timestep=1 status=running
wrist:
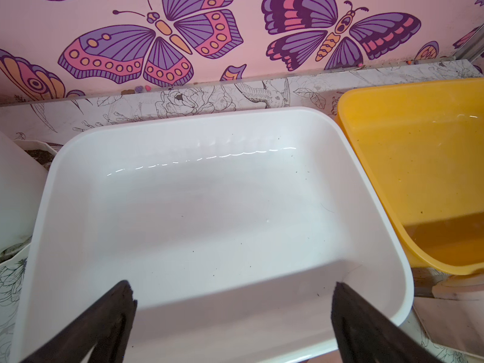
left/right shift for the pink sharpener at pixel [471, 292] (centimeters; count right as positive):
21.9
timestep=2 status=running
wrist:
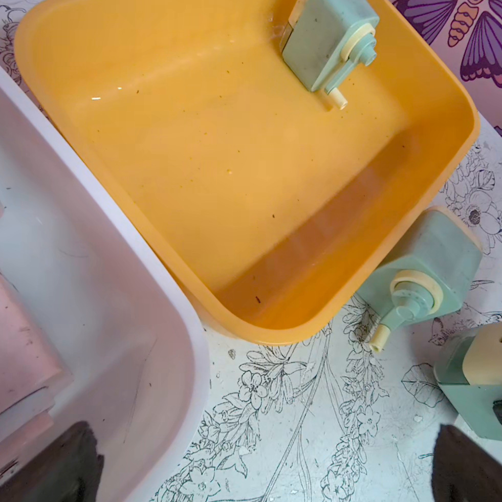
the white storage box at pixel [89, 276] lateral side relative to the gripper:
left
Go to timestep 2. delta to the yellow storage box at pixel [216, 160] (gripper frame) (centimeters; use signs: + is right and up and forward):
-4.1, 1.8, 22.6
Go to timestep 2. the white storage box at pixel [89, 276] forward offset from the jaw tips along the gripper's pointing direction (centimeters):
12.8
